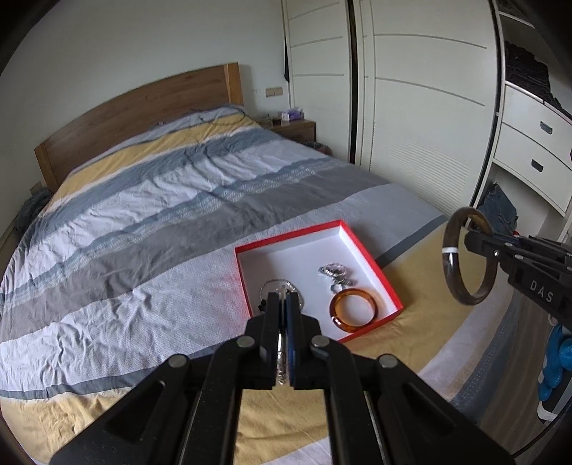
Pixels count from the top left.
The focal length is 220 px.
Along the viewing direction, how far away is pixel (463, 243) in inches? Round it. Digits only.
15

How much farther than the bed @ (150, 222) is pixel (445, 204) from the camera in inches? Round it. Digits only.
16

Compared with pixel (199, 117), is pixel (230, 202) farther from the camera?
no

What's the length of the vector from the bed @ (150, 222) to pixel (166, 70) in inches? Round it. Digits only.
57

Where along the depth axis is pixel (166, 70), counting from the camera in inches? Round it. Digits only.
43

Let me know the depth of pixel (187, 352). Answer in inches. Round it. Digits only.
11

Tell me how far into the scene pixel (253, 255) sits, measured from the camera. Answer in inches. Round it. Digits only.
15

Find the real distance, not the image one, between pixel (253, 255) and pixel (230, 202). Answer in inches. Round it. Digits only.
8

